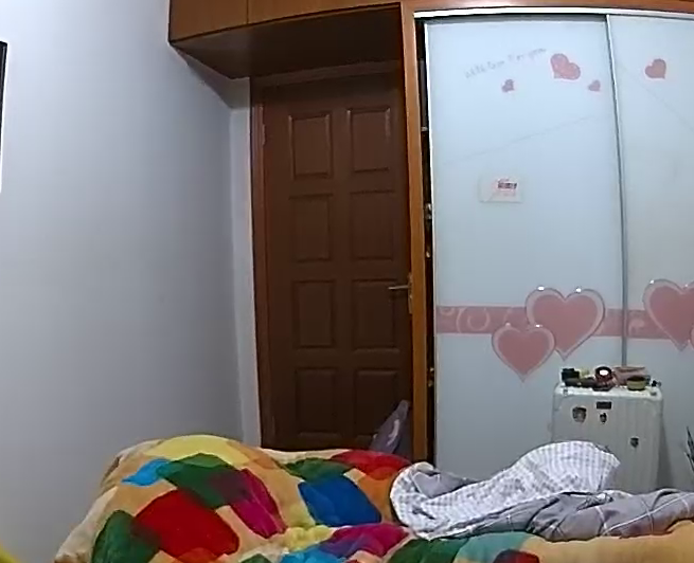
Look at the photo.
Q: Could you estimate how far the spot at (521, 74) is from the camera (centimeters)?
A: roughly 231.4 cm
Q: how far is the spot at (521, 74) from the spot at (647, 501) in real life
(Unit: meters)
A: roughly 1.795 m
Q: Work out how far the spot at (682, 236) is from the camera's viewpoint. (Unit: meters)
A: roughly 2.143 m
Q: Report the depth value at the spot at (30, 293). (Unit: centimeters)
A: roughly 182.5 cm
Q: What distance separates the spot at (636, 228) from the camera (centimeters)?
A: roughly 219.5 cm
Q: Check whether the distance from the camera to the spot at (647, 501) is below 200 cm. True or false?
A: true
